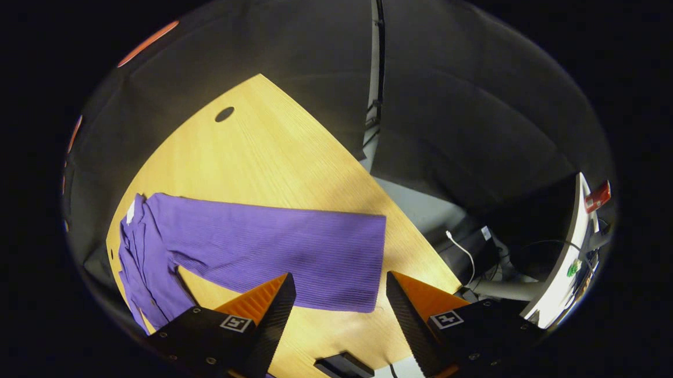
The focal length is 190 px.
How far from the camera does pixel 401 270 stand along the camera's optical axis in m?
0.190

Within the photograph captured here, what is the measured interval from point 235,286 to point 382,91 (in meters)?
0.795

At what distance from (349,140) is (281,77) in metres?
0.587

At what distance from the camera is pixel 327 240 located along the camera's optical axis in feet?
0.696

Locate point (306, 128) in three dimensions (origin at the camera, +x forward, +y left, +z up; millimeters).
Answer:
(295, 50, 115)

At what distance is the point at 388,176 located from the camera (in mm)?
1165

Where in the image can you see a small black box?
(343, 366)

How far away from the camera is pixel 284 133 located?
0.296 m

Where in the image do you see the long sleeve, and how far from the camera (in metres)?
(288,255), 0.209 metres

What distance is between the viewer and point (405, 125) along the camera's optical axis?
2.349ft

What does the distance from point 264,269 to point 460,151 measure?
2.512 feet

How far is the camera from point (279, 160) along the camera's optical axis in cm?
27.2

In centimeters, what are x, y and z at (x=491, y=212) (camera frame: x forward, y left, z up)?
(70.2, -79.5, -12.2)

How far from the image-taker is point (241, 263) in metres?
0.207

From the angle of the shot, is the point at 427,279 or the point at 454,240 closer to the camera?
the point at 427,279

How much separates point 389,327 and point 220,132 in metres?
0.480

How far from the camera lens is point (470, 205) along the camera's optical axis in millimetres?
816

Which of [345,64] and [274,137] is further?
[345,64]

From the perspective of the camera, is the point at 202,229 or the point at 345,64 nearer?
the point at 202,229
